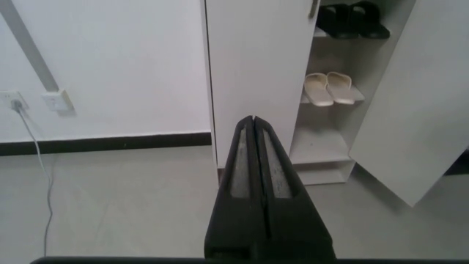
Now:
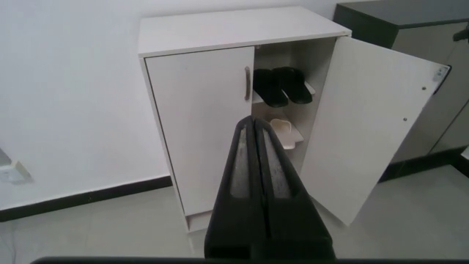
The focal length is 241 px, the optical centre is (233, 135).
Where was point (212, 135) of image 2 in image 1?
[264, 61]
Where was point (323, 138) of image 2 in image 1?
[395, 90]
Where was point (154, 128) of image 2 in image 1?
[198, 72]
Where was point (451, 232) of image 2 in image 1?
out of view
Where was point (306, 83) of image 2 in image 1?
[382, 22]
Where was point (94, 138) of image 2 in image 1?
[137, 75]
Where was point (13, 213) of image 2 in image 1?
[56, 146]
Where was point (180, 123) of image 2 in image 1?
[231, 36]
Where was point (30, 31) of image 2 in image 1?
out of view
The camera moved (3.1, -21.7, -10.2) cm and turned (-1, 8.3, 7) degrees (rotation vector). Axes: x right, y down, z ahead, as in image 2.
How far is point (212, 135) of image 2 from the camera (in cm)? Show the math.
Match in image 1: (264, 61)
Lens distortion: small
Corrected for the turn = (264, 61) rotated by (1, -8.3, -7) degrees = (220, 56)
Disparity in y = 56 − 135 = -79 px
Pixels from centre = 56 − 135 = -79 px
Depth = (focal length × move down − pixels from centre × move ahead) / disparity = (241 × (-21.7) − (-79) × (-10.2)) / (-79) = (-5229.7 − 805.8) / (-79) = -6035.5 / (-79) = 76.4 cm
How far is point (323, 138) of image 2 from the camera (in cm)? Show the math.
Match in image 1: (395, 90)
Lens distortion: small
Corrected for the turn = (395, 90) rotated by (1, -8.3, -7) degrees = (343, 73)
Disparity in y = 73 − 138 = -65 px
Pixels from centre = 73 − 135 = -62 px
Depth = (focal length × move down − pixels from centre × move ahead) / disparity = (241 × (-21.7) − (-62) × (-10.2)) / (-65) = (-5229.7 − 632.4) / (-65) = -5862.1 / (-65) = 90.2 cm
